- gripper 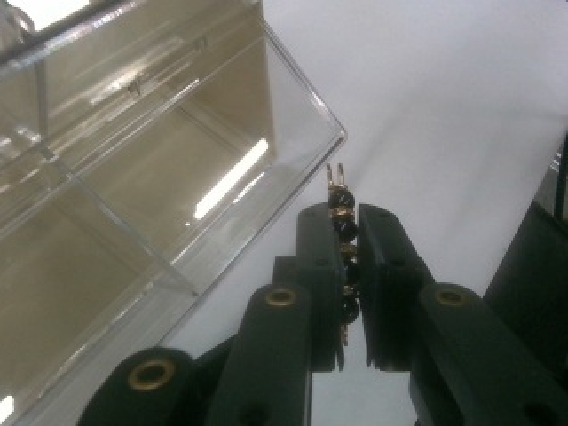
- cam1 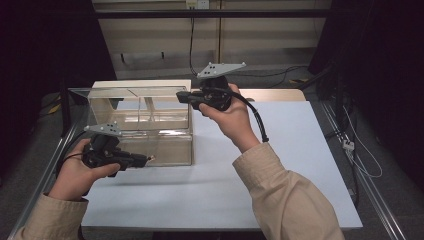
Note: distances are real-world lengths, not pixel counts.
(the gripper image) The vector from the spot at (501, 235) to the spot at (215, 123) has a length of 10 inches.
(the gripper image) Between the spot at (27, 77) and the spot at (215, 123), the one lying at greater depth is the spot at (215, 123).
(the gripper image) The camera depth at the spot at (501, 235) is 13 inches.
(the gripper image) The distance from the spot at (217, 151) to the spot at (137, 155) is 2 inches.
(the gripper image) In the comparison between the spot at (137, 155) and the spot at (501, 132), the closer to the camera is the spot at (137, 155).
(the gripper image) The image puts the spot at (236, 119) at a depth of 12 inches.
